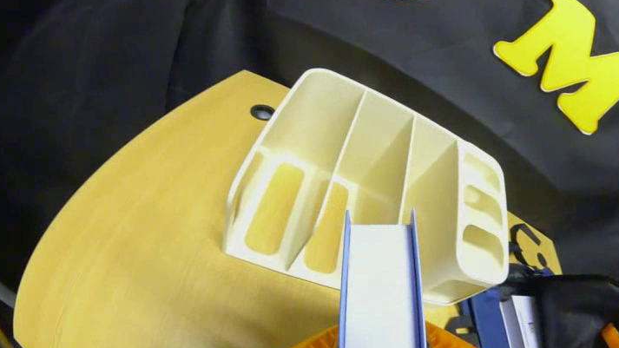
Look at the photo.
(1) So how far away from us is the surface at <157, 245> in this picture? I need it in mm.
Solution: Maybe 284 millimetres.
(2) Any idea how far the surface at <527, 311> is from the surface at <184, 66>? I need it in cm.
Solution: Around 103.0 centimetres.
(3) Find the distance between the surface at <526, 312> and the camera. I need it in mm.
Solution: 315 millimetres, roughly.
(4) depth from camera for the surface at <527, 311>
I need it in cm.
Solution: Looks like 31.8 centimetres.
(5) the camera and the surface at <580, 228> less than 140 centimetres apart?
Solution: yes
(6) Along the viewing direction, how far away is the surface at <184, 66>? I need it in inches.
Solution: I'd say 26.0 inches.
